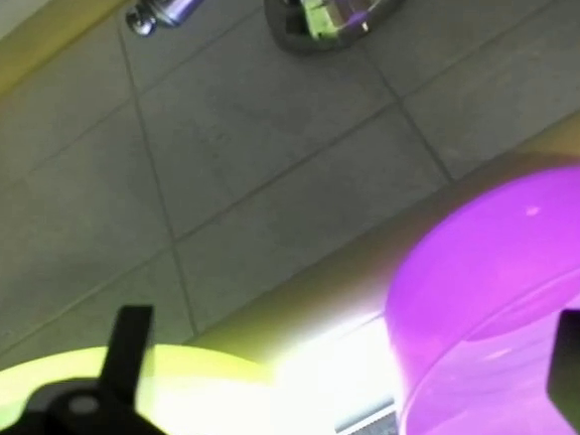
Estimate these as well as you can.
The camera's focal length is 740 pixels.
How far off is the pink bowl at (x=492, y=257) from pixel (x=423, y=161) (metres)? 0.065
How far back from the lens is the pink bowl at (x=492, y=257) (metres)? 0.218
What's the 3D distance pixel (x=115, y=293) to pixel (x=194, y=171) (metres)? 0.065
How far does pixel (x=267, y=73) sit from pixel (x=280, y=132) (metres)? 0.040
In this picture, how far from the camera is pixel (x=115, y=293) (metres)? 0.312
